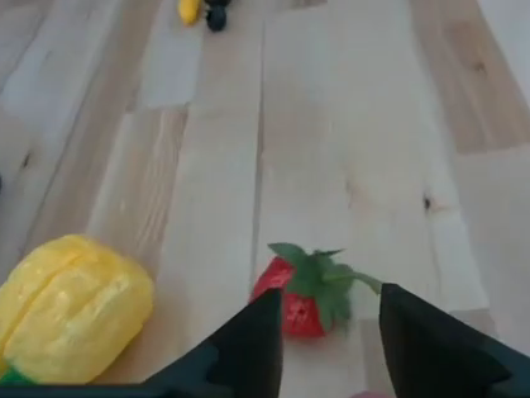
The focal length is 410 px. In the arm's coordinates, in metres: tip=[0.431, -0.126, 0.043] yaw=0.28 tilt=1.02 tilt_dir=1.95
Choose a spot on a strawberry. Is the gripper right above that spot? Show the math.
Strawberry: at (314, 279)
Going straight down, the gripper lands at: (341, 362)
Gap right in the image ≈ -0.006 m
Gap up in the image ≈ 0.023 m
Image right, in the arm's axes = (cos(yaw), sin(yaw)) = (cos(0.28), sin(0.28)) = (0.961, 0.276)
Image up, in the arm's axes = (-sin(yaw), cos(yaw)) = (-0.276, 0.961)
Move = gap right × image right + gap up × image up = -0.006 × (0.961, 0.276) + 0.023 × (-0.276, 0.961) = (-0.012, 0.020) m
Target = tip + move = (0.431, -0.126) + (-0.012, 0.020) = (0.419, -0.106) m
Distance to move = √((-0.012)² + 0.020²) = 0.023 m
Lined up (within 0.02 m)? 0.023 ≥ 0.02, so no
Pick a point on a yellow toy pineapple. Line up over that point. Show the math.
Yellow toy pineapple: at (68, 312)
Going straight down, the gripper lands at: (341, 362)
Gap right in the image ≈ -0.085 m
Gap up in the image ≈ 0.009 m
Image right, in the arm's axes = (cos(yaw), sin(yaw)) = (cos(0.28), sin(0.28)) = (0.961, 0.276)
Image up, in the arm's axes = (-sin(yaw), cos(yaw)) = (-0.276, 0.961)
Move = gap right × image right + gap up × image up = -0.085 × (0.961, 0.276) + 0.009 × (-0.276, 0.961) = (-0.084, -0.015) m
Target = tip + move = (0.431, -0.126) + (-0.084, -0.015) = (0.347, -0.141) m
Distance to move = √((-0.084)² + (-0.015)²) = 0.085 m
Already lined up (within 0.02 m)? 0.085 ≥ 0.02, so no
